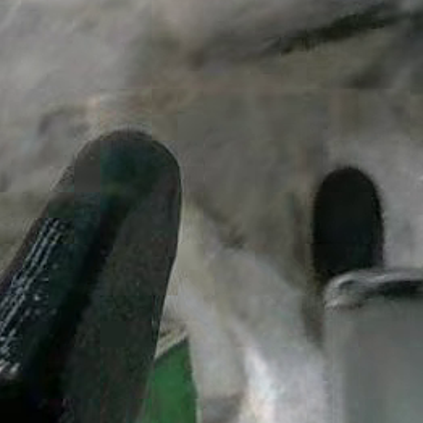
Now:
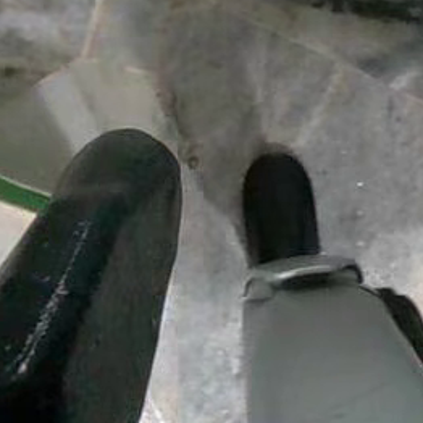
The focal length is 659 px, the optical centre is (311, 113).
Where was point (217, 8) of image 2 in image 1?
[201, 94]
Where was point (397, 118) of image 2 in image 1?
[408, 120]
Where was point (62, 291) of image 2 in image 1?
on the gripper
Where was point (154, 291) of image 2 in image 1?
on the gripper
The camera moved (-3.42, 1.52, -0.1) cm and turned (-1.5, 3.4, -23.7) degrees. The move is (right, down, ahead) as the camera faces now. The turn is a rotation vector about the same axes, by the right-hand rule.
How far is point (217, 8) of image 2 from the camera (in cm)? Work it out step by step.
Same point in image 1: (201, 94)
Lens distortion: small
Without the rotation = (201, 94) rotated by (1.5, -3.4, 23.7) degrees = (182, 26)
Disparity in x = 182 - 217 = -35 px
Pixels from centre = 182 - 311 = -129 px
Depth = (focal length * move right - pixels from centre * move ahead) / disparity = (659 * (-3.42) - (-129) * (-0.1)) / (-35) = (-2253.78 - 12.9) / (-35) = -2266.68 / (-35) = 64.8 cm
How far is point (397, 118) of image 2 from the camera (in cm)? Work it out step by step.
Same point in image 1: (408, 120)
Lens distortion: small
Without the rotation = (408, 120) rotated by (1.5, -3.4, 23.7) degrees = (362, 133)
Disparity in x = 362 - 397 = -35 px
Pixels from centre = 362 - 311 = 51 px
Depth = (focal length * move right - pixels from centre * move ahead) / disparity = (659 * (-3.42) - 51 * (-0.1)) / (-35) = (-2253.78 - (-5.1)) / (-35) = -2248.68 / (-35) = 64.2 cm
